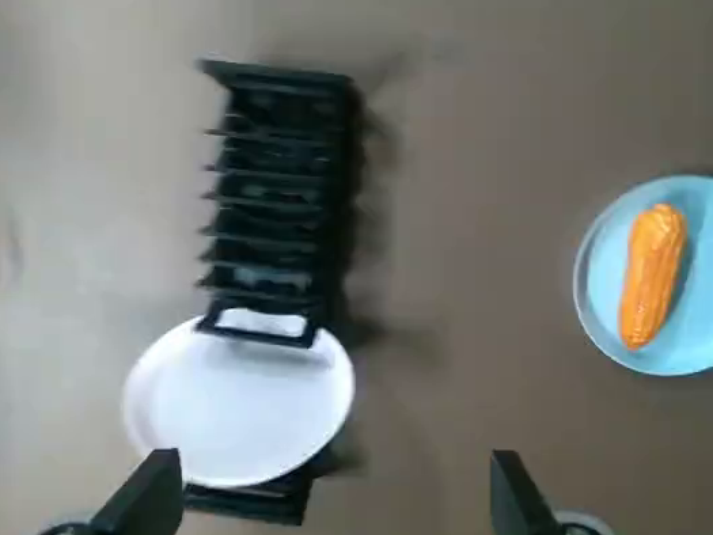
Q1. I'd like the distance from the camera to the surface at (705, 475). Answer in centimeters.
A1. Looks like 52.1 cm.

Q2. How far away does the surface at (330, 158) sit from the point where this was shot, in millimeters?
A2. Around 459 mm.

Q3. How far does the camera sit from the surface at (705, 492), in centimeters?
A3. It's about 52.5 cm away.

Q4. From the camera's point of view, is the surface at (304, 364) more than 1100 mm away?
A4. No.

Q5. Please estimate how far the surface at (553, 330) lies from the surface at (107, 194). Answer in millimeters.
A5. My estimate is 454 mm.

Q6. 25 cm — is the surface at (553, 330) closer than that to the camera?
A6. No.

